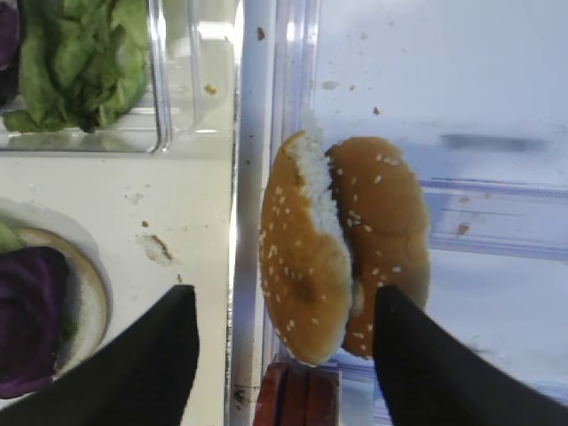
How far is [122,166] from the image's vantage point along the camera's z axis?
23.8 cm

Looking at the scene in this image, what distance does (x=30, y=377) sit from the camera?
23.9 centimetres

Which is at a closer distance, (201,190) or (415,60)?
(415,60)

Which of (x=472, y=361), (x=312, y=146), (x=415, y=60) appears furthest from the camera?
(x=415, y=60)

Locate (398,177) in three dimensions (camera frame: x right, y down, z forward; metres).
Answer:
(0.038, -0.007, 0.146)

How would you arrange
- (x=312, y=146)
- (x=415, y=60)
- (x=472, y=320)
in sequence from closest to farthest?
(x=312, y=146)
(x=415, y=60)
(x=472, y=320)

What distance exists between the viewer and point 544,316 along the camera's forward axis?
22.2 centimetres

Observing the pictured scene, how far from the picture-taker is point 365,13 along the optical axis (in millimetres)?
202

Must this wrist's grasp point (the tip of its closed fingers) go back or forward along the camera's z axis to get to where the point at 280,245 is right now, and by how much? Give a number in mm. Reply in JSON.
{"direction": "forward", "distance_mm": 31}

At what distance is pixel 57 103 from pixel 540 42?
224mm

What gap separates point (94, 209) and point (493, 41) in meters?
0.221

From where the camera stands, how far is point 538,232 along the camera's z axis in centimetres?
21.3

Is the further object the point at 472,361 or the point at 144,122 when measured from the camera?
the point at 144,122

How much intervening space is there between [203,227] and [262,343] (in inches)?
2.97

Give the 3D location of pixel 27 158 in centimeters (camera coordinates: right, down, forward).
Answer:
(-14.5, -2.3, 24.6)

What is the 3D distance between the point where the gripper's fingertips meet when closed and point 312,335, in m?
0.028

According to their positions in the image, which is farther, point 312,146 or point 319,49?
point 319,49

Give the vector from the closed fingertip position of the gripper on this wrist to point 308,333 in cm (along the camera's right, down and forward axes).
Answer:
(0.7, 1.1, 2.4)

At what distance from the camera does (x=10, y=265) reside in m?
0.219

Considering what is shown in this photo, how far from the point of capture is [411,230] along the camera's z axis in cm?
14.2

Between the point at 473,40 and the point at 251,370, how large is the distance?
0.210 meters

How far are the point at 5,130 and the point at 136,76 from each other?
0.282 feet

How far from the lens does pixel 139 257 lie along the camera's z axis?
24.9 cm

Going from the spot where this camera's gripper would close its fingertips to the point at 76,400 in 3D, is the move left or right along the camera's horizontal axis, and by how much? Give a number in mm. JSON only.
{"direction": "left", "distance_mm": 32}

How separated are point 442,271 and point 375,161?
0.103m

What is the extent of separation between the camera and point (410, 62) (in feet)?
0.668

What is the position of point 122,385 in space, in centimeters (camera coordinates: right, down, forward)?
(-2.7, 3.1, 7.2)
